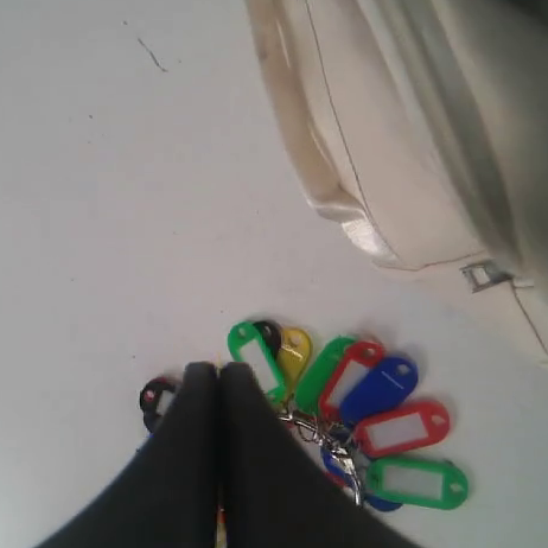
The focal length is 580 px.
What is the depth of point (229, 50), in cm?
33.0
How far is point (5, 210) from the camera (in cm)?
39.1
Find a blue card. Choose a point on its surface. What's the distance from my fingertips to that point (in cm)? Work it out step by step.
Where the fingertips would meet: at (217, 406), depth ≈ 12.0 cm
Blue card: at (389, 383), depth ≈ 29.6 cm
Forward = object depth − fingertip depth = 29.6 − 12.0 = 17.6 cm
Right of the fingertips ≈ 9.0 cm
Down from the fingertips ≈ 3.5 cm
Straight-line distance = √(forward² + right² + down²) = √(17.6² + 9.0² + 3.5²) = 20.1 cm
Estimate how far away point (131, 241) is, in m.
0.357
